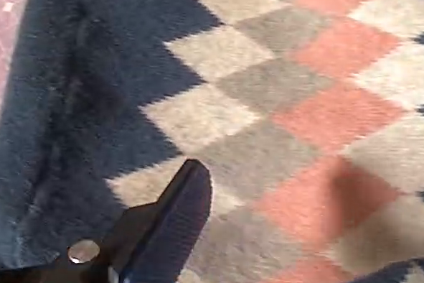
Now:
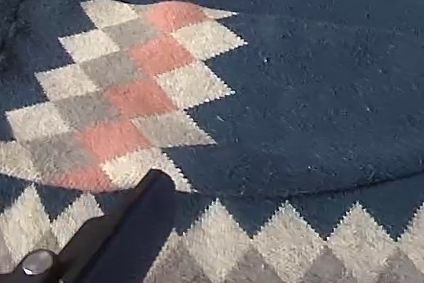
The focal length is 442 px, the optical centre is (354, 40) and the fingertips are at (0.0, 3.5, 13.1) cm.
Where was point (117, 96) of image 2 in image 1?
[297, 119]
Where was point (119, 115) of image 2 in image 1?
[313, 150]
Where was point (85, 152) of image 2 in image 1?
[282, 237]
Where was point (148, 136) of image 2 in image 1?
[381, 173]
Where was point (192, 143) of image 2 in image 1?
out of view
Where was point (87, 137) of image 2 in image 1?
[277, 208]
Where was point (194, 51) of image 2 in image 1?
[395, 30]
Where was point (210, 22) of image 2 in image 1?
out of view
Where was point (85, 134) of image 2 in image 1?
[269, 204]
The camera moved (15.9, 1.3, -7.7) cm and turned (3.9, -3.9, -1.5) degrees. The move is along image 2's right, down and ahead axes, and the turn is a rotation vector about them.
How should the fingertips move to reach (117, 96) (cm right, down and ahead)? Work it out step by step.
Match in image 1: (297, 119)
Lens distortion: too large to triangulate
Estimated depth ~ 27.0 cm
Right of the camera ~ -16.2 cm
Down from the camera ~ 3.8 cm
Offset = (right, down, depth) - fingertips = (-16.2, 3.8, 27.0) - (0.0, 3.5, 13.1) = (-16.2, 0.3, 13.9) cm
Between the fingers? no
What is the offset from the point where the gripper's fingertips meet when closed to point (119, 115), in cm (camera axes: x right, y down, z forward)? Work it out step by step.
Match in image 1: (313, 150)
Lens distortion: too large to triangulate
Estimated depth ~ 25.9 cm
Right of the camera ~ -15.5 cm
Down from the camera ~ 4.9 cm
Offset = (right, down, depth) - fingertips = (-15.5, 4.9, 25.9) - (0.0, 3.5, 13.1) = (-15.5, 1.4, 12.8) cm
Between the fingers? no
